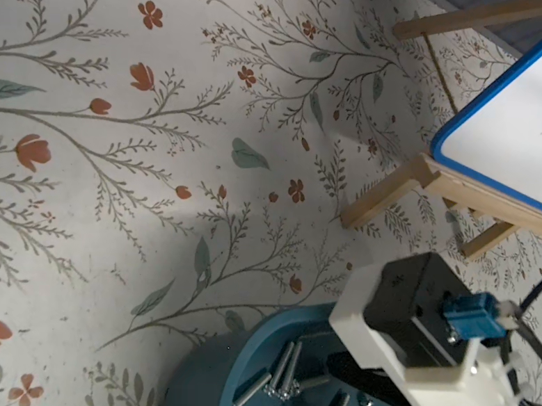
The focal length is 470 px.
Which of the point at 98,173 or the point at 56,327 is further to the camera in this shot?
the point at 98,173

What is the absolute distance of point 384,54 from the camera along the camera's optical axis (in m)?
0.434

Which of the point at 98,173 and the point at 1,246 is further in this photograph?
the point at 98,173

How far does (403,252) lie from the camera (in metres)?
0.391

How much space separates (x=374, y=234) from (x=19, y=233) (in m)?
0.254

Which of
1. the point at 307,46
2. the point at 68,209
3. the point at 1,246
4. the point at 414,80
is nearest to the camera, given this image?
the point at 1,246

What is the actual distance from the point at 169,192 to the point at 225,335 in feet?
0.248

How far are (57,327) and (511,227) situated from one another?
1.229 ft

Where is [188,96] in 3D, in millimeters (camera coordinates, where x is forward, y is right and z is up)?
(272, -49, 59)

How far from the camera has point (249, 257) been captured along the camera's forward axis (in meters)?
0.280

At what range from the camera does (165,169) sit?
0.829ft

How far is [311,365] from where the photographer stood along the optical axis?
28.9cm

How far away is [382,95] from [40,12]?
0.288 meters

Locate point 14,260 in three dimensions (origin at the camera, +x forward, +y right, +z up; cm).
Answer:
(19.5, -10.7, -2.2)

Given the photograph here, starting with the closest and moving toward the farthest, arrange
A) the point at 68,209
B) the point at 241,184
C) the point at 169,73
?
the point at 68,209 → the point at 169,73 → the point at 241,184

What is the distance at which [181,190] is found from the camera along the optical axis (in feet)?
0.845

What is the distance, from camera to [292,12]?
0.355m

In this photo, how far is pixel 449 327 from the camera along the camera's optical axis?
0.177m

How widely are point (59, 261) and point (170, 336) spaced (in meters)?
0.065

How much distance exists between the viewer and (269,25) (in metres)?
0.334

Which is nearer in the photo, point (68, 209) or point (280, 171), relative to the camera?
point (68, 209)

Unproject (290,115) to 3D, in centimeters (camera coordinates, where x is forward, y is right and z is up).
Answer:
(33.0, 1.3, 5.9)

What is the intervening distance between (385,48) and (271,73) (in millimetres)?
162
